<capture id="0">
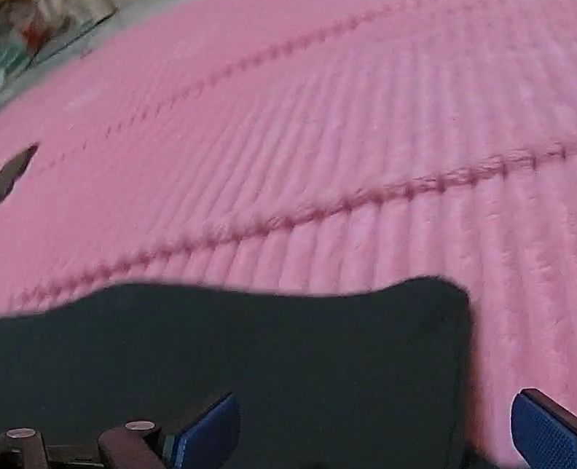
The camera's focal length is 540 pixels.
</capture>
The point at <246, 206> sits 13 in from the camera.
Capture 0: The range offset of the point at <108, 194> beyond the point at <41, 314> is 4 in.
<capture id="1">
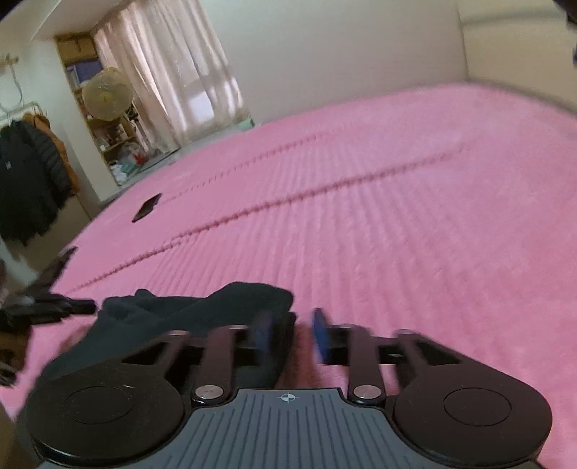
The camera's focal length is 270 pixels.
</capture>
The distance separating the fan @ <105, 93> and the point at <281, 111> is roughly 57 in.
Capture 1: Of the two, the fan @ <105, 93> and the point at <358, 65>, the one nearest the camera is the point at <358, 65>.
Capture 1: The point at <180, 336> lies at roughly 3 in from the camera.
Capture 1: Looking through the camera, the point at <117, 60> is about 65 in away.
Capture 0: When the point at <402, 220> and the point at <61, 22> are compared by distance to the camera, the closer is the point at <402, 220>.
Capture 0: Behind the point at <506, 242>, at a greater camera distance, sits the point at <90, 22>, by 72 in.
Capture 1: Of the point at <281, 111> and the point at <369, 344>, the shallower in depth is the point at <369, 344>.
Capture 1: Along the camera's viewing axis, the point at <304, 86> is 47 in out.
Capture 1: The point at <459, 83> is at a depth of 39 in.
